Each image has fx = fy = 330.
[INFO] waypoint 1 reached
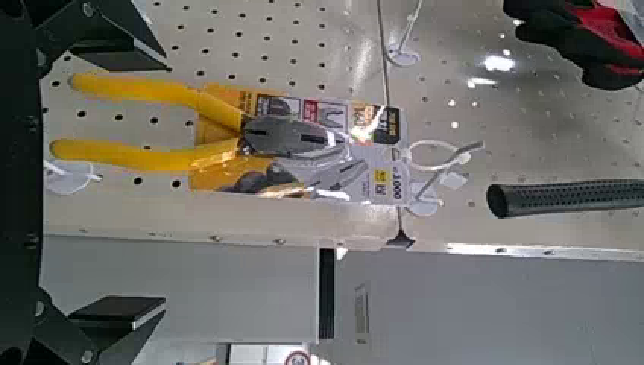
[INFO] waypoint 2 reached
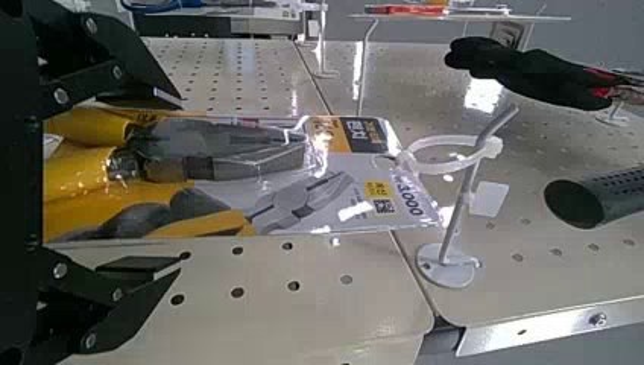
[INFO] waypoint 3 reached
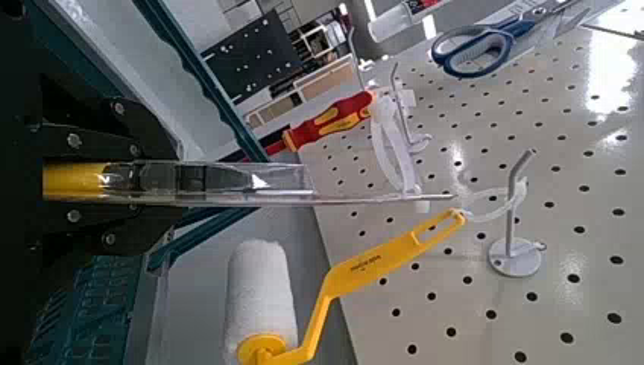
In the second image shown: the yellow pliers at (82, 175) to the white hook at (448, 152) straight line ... 28.0 cm
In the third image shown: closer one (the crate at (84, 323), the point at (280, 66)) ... The crate at (84, 323)
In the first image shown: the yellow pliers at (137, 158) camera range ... 17.6 cm
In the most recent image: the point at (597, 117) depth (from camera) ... 29.9 cm
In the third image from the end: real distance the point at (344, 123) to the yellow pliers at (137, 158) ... 12.2 cm
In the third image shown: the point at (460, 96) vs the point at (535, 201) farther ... The point at (460, 96)
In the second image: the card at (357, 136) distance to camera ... 14.7 cm
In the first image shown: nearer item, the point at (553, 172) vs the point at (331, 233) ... The point at (331, 233)
